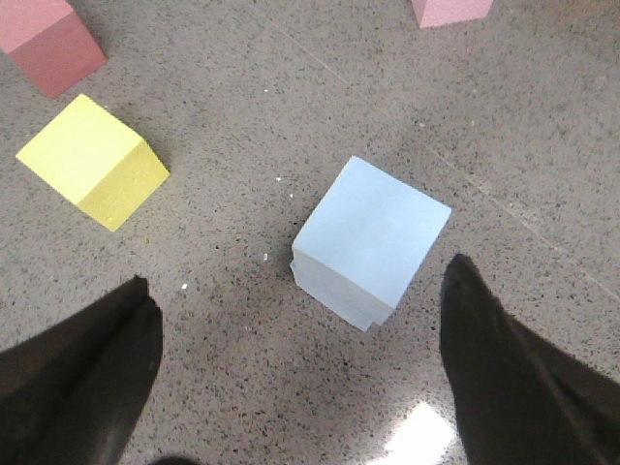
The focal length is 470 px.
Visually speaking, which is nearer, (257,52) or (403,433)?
(403,433)

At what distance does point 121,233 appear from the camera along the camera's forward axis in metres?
0.361

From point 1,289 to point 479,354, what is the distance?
364mm

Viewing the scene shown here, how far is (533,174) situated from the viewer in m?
0.368

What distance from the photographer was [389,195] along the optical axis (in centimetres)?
23.7

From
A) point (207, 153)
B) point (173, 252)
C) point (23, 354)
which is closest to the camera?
point (23, 354)

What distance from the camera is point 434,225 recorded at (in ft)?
0.760

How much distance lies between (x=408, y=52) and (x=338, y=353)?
258 millimetres

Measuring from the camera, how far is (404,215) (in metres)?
0.233

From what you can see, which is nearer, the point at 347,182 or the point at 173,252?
the point at 347,182

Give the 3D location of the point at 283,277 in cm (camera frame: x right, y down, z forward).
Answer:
(-2.0, 4.8, 34.5)

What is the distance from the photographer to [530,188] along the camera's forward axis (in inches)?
14.33

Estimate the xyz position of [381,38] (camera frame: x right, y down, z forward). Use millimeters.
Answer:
(62, -151, 418)

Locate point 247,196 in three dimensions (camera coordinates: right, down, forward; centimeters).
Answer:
(-4.9, -1.2, 36.9)

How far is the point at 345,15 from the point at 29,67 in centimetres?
26.2

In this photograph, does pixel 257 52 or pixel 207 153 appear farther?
pixel 257 52

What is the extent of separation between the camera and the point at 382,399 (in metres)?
0.314

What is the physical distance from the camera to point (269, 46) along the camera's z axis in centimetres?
41.9

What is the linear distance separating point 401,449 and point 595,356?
14.4 centimetres

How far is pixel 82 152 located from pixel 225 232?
11.1 cm

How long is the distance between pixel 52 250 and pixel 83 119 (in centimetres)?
10.4

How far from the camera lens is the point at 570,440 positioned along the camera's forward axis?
2.59 inches

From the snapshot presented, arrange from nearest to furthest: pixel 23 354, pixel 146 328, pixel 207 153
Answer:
1. pixel 23 354
2. pixel 146 328
3. pixel 207 153
